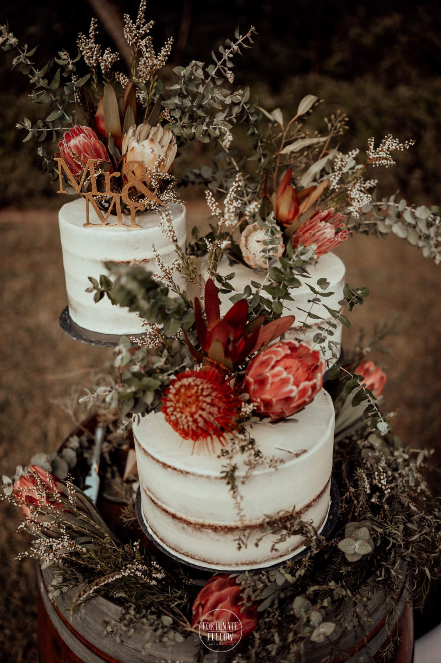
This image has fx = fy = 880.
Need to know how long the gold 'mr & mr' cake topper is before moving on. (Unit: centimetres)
Around 11.6 centimeters

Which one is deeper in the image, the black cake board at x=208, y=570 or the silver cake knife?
The silver cake knife

